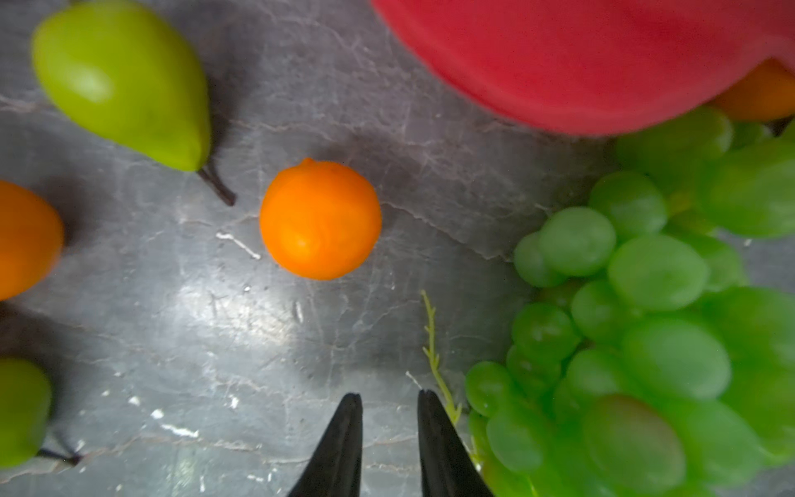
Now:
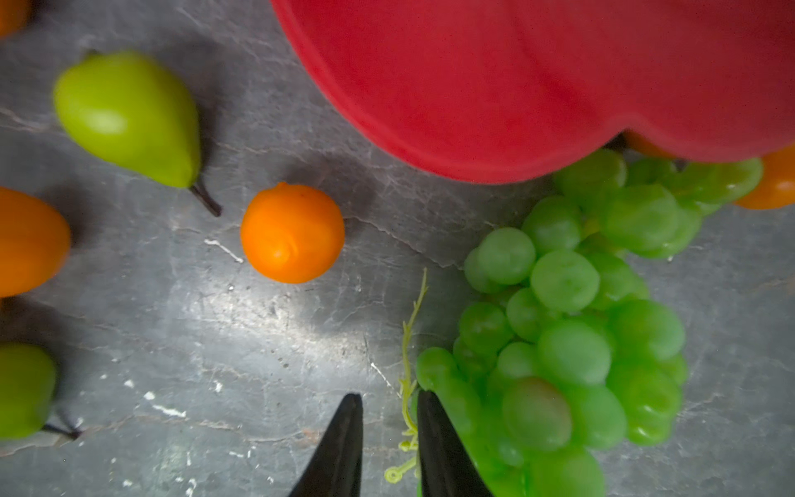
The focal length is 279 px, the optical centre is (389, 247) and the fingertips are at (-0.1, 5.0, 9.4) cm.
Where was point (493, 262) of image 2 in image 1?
[563, 249]
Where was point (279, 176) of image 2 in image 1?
[301, 156]
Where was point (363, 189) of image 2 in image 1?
[397, 170]
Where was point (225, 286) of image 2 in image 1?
[240, 287]
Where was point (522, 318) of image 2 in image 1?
[595, 318]
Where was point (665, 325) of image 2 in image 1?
[791, 320]
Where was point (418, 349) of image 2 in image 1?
[459, 355]
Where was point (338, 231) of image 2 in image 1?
[376, 215]
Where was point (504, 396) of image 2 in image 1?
[583, 420]
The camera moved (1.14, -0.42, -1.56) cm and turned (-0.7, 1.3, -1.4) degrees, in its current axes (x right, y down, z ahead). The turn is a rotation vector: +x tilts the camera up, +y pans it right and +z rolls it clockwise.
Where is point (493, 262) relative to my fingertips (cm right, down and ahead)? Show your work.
Match in image 1: (563, 249)
Lens distortion: small
With the camera's turn undone = (563, 249) rotated by (0.7, -1.3, 1.4) degrees = (554, 250)
Shift in x = 554 − 493 = 61 px
Pixels from centre = 554 − 389 = 165 px
Depth = (focal length × move right − pixels from centre × move ahead) ÷ shift = (279 × 1.14 − 165 × (-1.56)) ÷ 61 = (318.06 − (-257.4)) ÷ 61 = 575.46 ÷ 61 = 9.4 cm
Right of the camera = (x − centre x) × depth ÷ focal length = (493 − 389) × 9.4 ÷ 279 = 3.5 cm
Down from the camera = (y − centre y) × depth ÷ focal length = (262 − 247) × 9.4 ÷ 279 = 0.5 cm
Offset = (right, down, depth) − fingertips = (3.5, 0.5, 9.4) − (-0.1, 5.0, 9.4) = (3.6, -4.5, 0.0) cm
Between the fingers? no
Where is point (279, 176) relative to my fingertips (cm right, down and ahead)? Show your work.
Match in image 1: (301, 156)
Lens distortion: small
With the camera's turn undone = (301, 156) rotated by (0.7, -1.3, 1.4) degrees = (296, 149)
Shift in y = 149 − 176 = -27 px
Pixels from centre = 149 − 247 = -98 px
Depth = (focal length × move down − pixels from centre × move ahead) ÷ shift = (279 × (-0.42) − (-98) × (-1.56)) ÷ (-27) = (-117.18 − 152.88) ÷ (-27) = -270.06 ÷ (-27) = 10.0 cm
Right of the camera ≈ -3.9 cm
Down from the camera ≈ -2.4 cm
Offset = (right, down, depth) − fingertips = (-3.9, -2.4, 10.0) − (-0.1, 5.0, 9.4) = (-3.8, -7.4, 0.6) cm
Between the fingers? no
